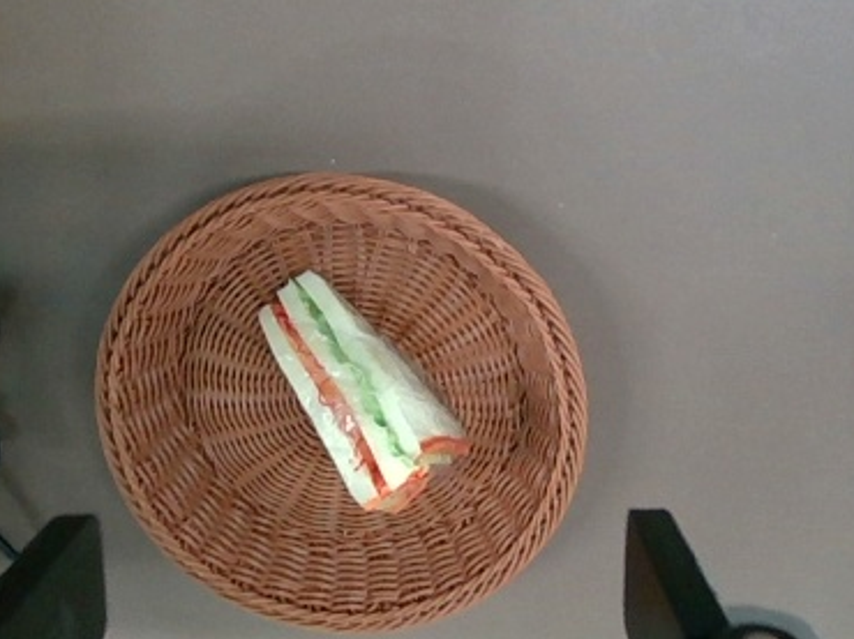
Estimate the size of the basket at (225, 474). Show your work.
Actual span ≈ 28.8 cm
Edges: (98, 402), (585, 402)
Span in pixels = 585 − 98 = 487 px
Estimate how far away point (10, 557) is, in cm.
61.9
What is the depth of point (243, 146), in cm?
54.8
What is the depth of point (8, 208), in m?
0.564
